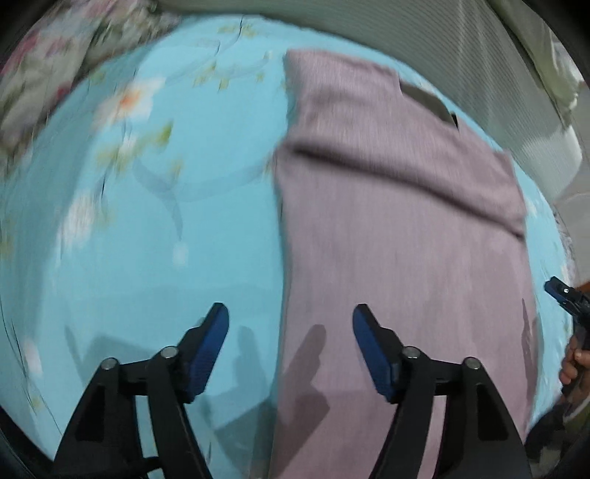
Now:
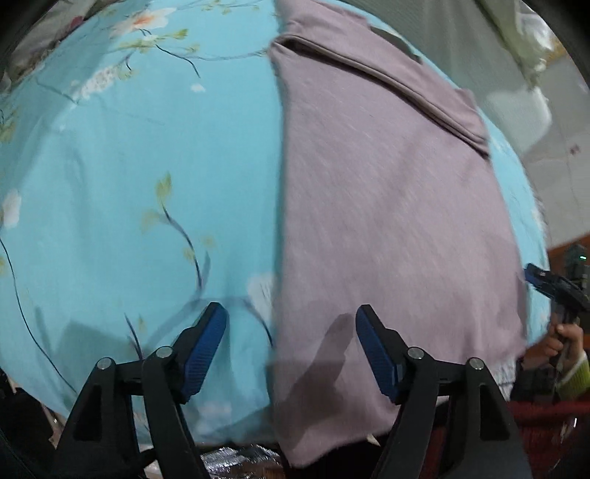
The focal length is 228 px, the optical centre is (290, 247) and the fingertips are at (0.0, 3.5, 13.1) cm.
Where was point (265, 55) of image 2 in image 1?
[266, 172]
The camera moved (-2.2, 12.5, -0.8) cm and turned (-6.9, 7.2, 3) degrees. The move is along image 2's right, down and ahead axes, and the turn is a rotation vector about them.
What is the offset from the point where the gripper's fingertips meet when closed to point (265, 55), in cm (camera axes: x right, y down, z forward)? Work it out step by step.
In image 1: (266, 172)
Lens distortion: too large to triangulate
Estimated depth ≈ 17.6 cm
Right of the camera ≈ -2.6 cm
Down from the camera ≈ -20.2 cm
From the fingertips = (right, down, depth) − fingertips = (-2.6, -20.2, 17.6) − (0.0, 3.5, 13.1) = (-2.6, -23.7, 4.5) cm
Would the fingertips close on that exact spot? no
